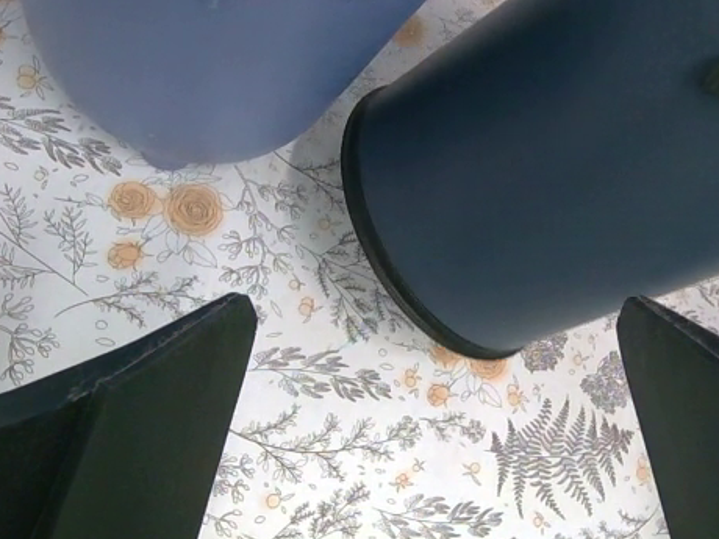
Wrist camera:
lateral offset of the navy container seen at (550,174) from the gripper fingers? Right by 2.3 inches.
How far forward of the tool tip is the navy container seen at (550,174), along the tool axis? 5.9 inches.
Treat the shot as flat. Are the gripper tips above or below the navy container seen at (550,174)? Below.
